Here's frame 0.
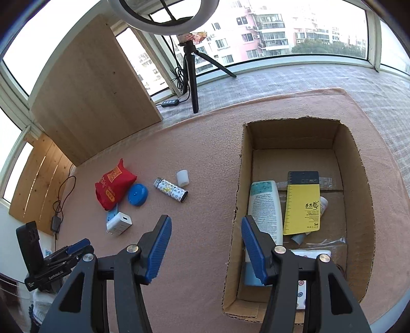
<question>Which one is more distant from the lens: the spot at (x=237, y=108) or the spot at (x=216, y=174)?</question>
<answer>The spot at (x=237, y=108).</answer>
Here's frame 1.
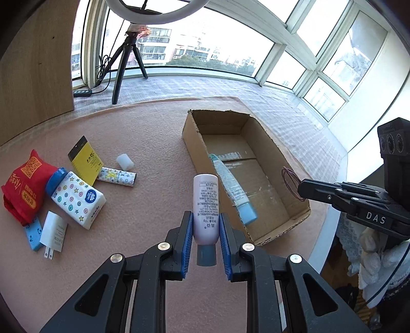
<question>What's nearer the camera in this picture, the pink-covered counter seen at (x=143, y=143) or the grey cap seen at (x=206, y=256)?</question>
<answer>The grey cap.</answer>
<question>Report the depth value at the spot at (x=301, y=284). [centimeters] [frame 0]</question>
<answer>11.5 cm.</answer>
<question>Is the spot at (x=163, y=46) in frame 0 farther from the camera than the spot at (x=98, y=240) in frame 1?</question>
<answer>Yes.</answer>
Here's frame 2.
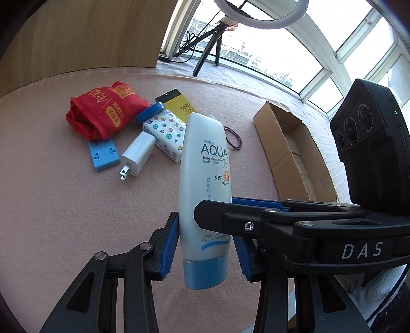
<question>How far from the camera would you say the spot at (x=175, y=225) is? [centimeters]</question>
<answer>10.3 cm.</answer>
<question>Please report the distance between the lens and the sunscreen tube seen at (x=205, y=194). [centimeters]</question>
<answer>10.9 cm.</answer>
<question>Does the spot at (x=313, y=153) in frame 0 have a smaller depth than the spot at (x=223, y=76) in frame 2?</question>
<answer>Yes.</answer>
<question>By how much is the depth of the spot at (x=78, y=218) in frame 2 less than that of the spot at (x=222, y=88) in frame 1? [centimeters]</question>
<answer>43.5 cm.</answer>
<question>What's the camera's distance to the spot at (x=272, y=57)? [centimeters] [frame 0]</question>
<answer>39.2 cm.</answer>
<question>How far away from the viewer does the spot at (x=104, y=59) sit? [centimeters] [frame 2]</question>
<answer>25.1 cm.</answer>
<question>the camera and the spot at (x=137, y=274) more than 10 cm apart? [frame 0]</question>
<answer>No.</answer>
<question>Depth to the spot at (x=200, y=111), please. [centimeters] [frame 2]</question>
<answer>30.8 cm.</answer>
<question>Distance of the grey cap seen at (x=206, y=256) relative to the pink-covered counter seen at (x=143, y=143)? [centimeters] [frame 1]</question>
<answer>24.7 cm.</answer>
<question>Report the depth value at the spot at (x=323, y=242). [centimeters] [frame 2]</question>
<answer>3.8 cm.</answer>
